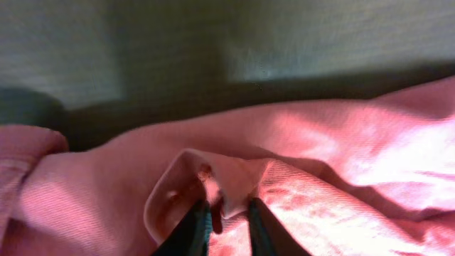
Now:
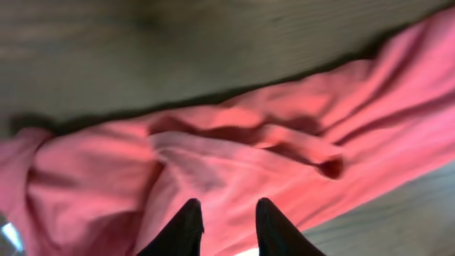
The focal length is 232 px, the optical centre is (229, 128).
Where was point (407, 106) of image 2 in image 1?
out of view
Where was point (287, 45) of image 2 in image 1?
out of view
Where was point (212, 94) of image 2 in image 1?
[380, 69]
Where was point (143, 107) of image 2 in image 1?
[233, 87]
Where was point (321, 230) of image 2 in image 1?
out of view
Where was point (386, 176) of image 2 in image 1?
out of view
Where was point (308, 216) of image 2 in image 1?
out of view
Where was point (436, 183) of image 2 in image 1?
out of view
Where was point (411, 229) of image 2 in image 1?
out of view
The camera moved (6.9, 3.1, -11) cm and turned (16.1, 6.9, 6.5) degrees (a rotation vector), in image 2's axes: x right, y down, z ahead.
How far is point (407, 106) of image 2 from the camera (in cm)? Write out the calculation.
Same point in image 1: out of view, so can't triangulate
Estimated depth ≈ 24.8 cm
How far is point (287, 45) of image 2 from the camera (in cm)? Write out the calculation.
Same point in image 1: out of view, so can't triangulate
Estimated depth ≈ 23.3 cm
